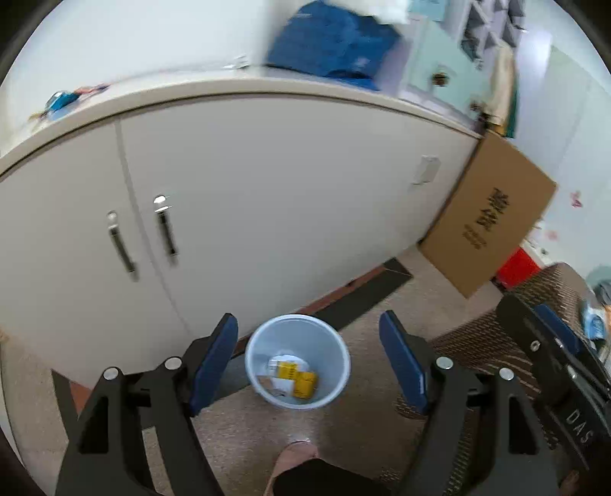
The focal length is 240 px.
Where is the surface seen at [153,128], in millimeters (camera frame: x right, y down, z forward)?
(-165, -136, 186)

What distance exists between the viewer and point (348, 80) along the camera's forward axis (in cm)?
43.5

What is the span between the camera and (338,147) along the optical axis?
14.88 inches

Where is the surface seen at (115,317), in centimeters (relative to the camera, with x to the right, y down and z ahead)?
(-35.7, 11.6, 31.7)

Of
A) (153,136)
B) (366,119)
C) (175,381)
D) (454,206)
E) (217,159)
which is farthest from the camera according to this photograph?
(454,206)

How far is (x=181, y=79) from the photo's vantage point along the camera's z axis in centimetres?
19.0

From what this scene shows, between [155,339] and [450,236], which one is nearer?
[155,339]

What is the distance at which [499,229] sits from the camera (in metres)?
0.860

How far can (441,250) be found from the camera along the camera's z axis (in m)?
1.187

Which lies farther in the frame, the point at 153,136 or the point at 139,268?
the point at 139,268

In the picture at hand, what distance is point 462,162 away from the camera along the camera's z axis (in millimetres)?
844

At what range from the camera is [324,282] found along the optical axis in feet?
2.605

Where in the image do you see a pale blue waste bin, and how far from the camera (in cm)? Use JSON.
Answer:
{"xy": [323, 343], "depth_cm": 61.5}

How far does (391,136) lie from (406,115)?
6.4cm

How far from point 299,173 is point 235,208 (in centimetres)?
12.0

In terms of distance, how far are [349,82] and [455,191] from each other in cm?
90.5

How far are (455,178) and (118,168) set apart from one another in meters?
1.209

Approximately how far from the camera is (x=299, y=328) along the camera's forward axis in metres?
0.627
